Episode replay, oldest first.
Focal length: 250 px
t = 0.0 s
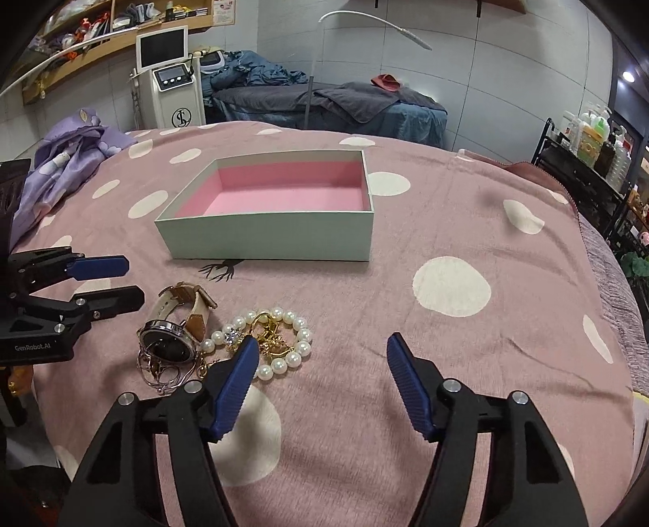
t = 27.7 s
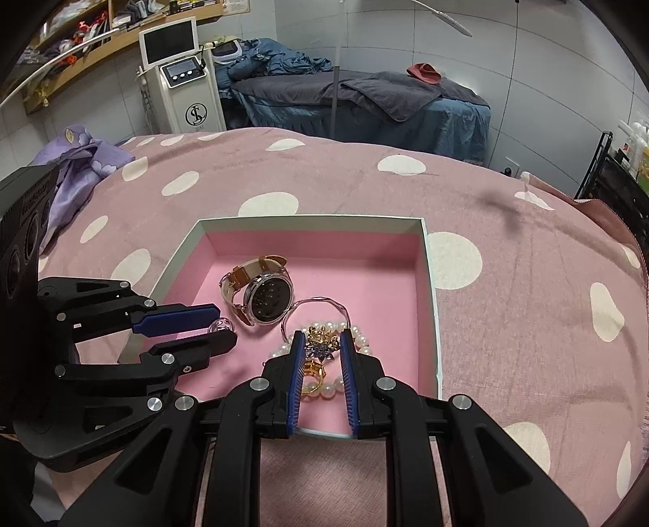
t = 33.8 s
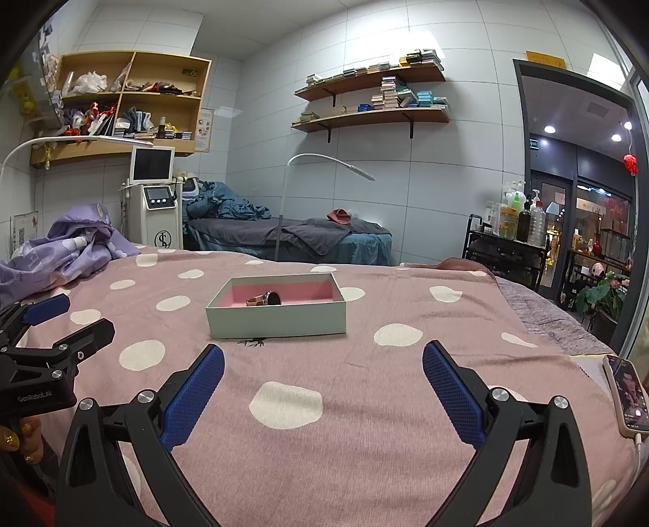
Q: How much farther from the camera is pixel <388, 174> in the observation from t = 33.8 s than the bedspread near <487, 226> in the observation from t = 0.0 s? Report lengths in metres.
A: 1.281
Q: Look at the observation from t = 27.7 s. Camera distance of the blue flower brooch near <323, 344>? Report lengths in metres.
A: 0.162
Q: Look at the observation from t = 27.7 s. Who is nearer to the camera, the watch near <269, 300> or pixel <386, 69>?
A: watch near <269, 300>
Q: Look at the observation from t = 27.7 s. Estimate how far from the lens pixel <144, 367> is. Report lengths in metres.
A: 0.090
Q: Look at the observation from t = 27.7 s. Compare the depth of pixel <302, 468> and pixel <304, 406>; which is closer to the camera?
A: pixel <302, 468>
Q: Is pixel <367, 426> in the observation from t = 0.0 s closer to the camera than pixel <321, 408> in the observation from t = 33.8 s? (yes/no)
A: yes
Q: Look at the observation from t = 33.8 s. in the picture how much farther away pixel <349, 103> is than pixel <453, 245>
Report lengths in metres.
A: 0.234
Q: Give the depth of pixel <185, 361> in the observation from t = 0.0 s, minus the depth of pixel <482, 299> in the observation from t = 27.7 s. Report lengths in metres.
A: -0.030
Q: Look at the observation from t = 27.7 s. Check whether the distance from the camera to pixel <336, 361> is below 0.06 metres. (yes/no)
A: no
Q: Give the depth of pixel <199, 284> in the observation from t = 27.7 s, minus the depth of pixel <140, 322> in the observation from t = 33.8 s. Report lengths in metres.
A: -0.105
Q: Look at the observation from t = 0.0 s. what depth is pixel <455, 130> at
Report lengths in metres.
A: 1.051
